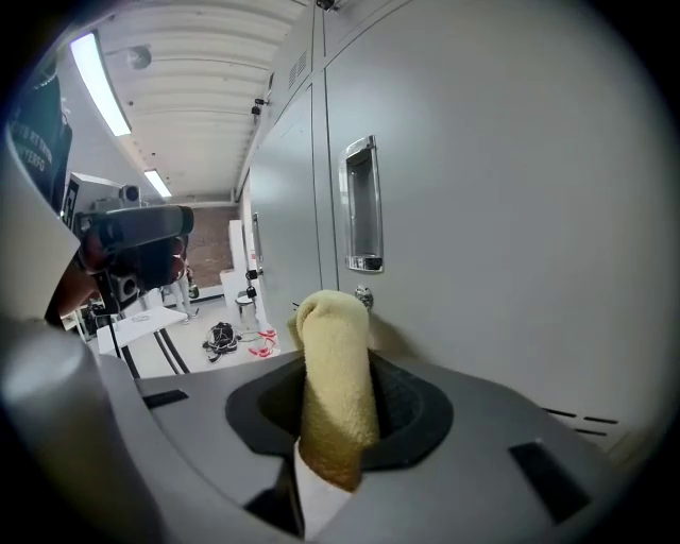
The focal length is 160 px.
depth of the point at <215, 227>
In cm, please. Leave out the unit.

396.0

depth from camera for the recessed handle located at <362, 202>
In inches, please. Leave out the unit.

4.7

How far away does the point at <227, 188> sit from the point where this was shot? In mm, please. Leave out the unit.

3742

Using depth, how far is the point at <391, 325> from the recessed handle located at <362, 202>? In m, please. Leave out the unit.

0.099

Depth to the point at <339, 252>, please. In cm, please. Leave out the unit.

15.1

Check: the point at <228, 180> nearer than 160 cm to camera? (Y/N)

N

